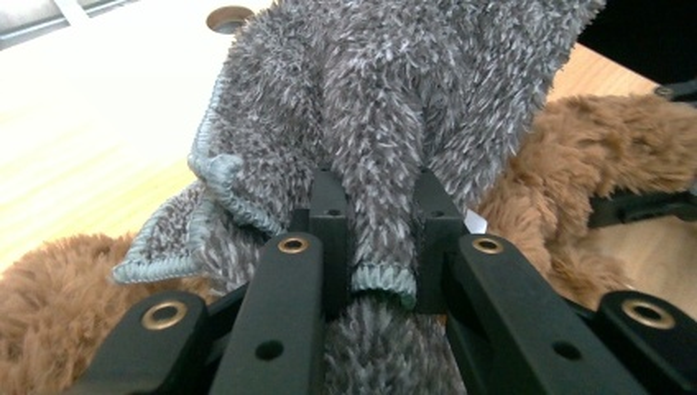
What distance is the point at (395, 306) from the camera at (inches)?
Approximately 3.4 inches

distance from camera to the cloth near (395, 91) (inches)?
Approximately 4.0 inches

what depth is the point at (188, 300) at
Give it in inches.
Approximately 2.5 inches

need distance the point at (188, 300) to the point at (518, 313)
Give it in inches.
Approximately 2.2 inches

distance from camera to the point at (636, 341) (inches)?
Approximately 2.1 inches

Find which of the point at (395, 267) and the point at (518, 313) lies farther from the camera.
The point at (395, 267)

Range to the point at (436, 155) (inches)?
Approximately 4.5 inches

